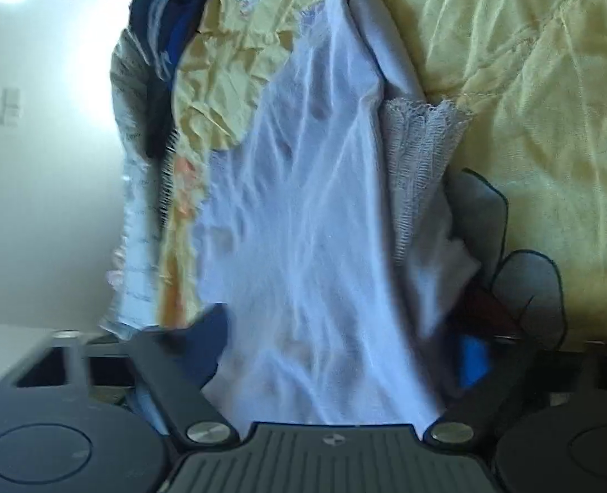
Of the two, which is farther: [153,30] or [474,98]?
[153,30]

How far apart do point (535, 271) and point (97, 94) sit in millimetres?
2036

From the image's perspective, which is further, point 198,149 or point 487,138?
point 198,149

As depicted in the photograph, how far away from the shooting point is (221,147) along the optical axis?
0.386 m

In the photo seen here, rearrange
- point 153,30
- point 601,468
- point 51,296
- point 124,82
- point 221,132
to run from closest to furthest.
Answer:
point 601,468 < point 221,132 < point 153,30 < point 124,82 < point 51,296

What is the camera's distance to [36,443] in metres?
0.047

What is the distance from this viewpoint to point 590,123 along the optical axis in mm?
91

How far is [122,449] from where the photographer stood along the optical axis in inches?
1.99

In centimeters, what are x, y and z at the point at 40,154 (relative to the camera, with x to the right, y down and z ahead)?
(-127.7, -41.6, 168.0)

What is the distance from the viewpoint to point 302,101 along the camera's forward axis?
234mm

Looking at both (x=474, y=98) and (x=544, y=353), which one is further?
(x=474, y=98)

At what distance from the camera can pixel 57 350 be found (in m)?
0.076

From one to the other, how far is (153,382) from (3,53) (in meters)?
2.133

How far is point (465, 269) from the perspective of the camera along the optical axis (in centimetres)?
12.4

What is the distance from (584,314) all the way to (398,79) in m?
0.115

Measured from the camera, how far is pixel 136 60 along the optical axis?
0.943 metres

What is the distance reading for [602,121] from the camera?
0.087 metres

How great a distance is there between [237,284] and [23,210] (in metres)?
1.960

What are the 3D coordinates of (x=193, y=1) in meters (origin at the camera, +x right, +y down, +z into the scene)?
(-0.160, -0.335, 0.490)

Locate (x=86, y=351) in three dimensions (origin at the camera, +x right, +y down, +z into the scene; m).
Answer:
(-0.048, 0.024, 0.081)

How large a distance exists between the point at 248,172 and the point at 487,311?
223 millimetres

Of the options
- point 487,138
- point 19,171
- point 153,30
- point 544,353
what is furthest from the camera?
point 19,171

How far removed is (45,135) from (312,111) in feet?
6.405
